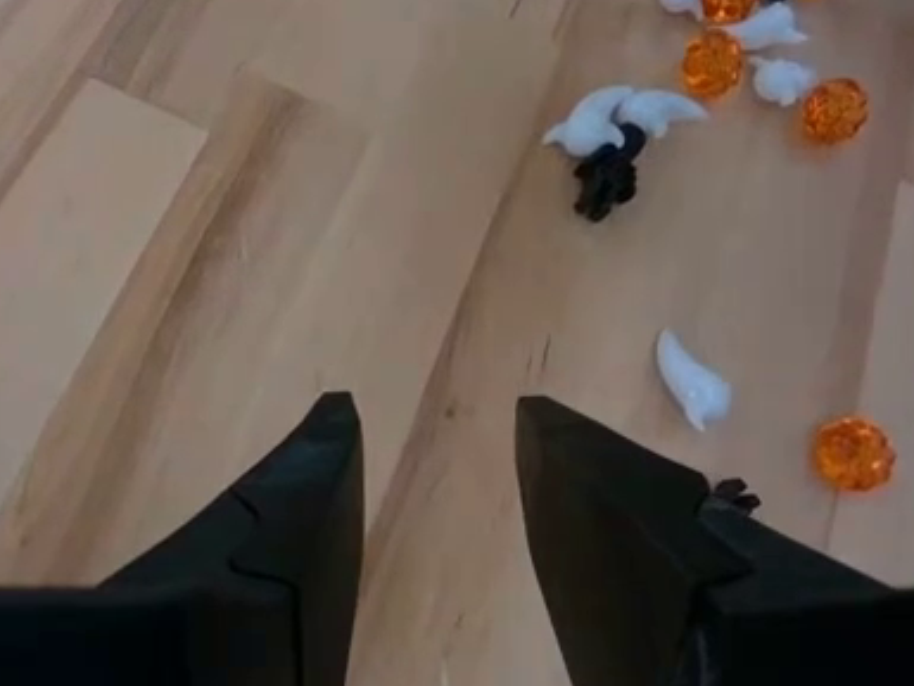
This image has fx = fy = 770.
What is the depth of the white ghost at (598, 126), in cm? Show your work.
True size ≈ 2.1 cm
Edges: (576, 104), (618, 146)
Size in the image = √((618 - 576)² + (146 - 104)²) = 59 px
Depth = focal length × true size / size in the image = 770 × 2.1 / 59 = 27.4 cm
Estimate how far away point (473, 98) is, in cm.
26.2
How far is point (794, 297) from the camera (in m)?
0.26
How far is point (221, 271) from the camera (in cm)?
22.9
